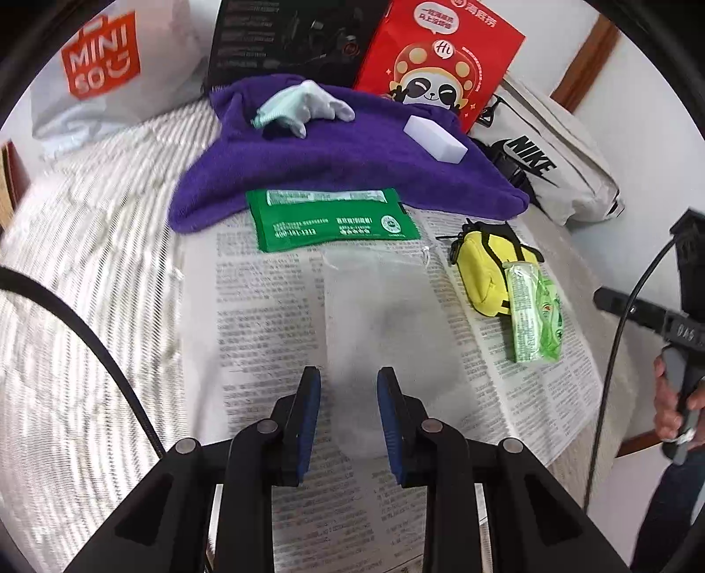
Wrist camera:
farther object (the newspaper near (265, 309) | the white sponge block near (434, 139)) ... the white sponge block
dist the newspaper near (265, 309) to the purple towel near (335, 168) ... 11.7 centimeters
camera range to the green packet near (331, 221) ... 18.2 centimeters
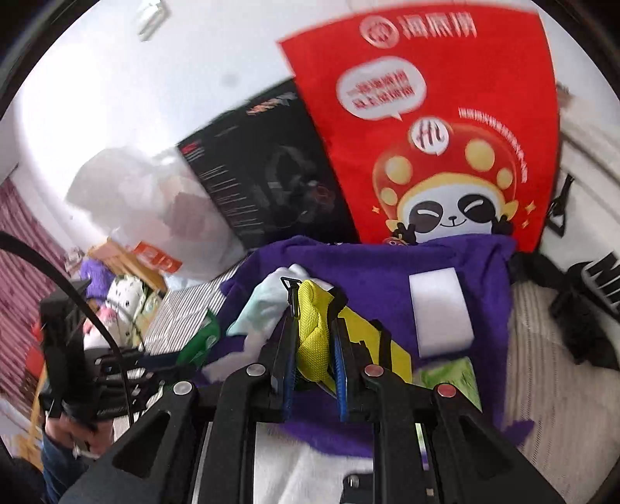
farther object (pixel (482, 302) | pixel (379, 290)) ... pixel (379, 290)
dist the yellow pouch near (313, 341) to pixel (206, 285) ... 38.0 centimeters
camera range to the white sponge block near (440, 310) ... 19.1 centimeters
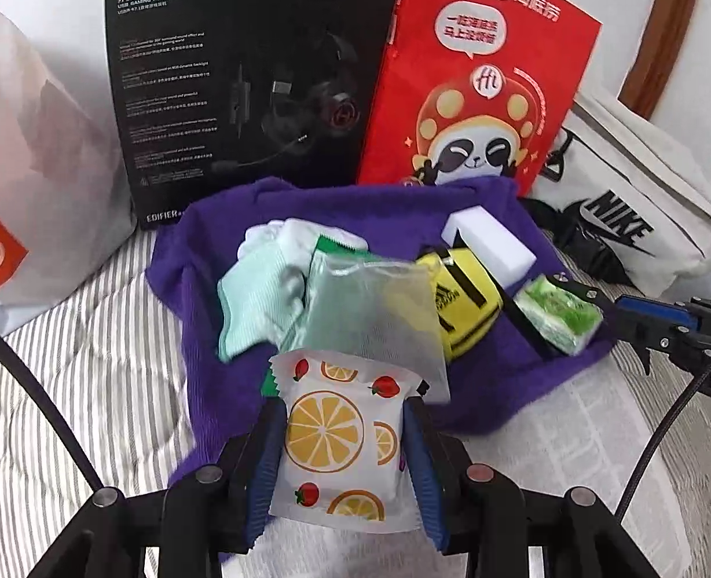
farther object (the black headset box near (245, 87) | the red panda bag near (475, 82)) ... the red panda bag
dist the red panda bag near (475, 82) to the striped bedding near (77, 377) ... 40.5 centimeters
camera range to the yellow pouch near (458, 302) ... 26.9 centimeters
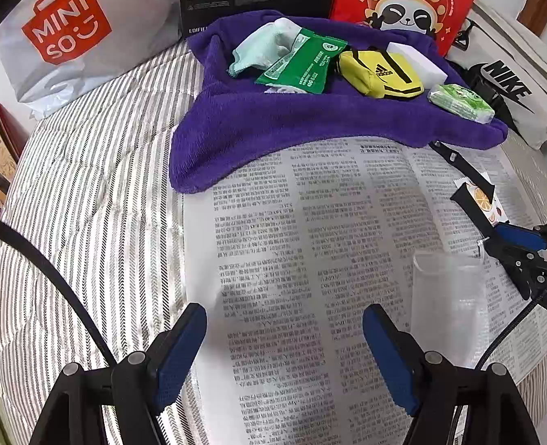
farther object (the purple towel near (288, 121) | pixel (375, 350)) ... the purple towel near (288, 121)
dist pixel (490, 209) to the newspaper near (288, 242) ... 20.8 centimeters
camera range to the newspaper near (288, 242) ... 15.4 centimeters
